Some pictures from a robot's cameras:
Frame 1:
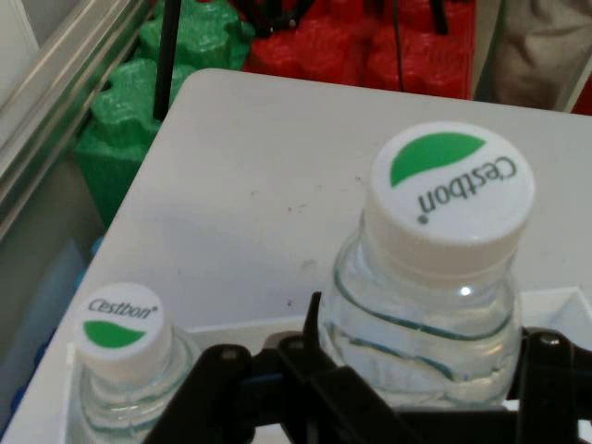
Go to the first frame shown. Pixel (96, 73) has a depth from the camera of 65.6 centimetres.
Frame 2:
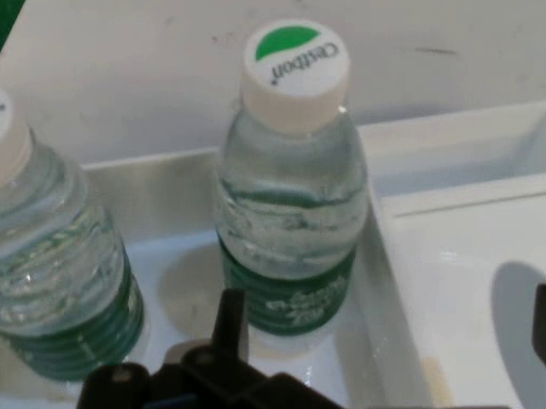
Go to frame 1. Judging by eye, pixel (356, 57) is 72.6 centimetres from the camera.
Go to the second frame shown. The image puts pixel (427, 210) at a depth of 29.1 centimetres.
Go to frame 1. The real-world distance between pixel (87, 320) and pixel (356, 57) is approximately 60.9 centimetres.
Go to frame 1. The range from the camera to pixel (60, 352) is 38.7 centimetres.
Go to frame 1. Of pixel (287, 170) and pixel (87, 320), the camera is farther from pixel (287, 170).
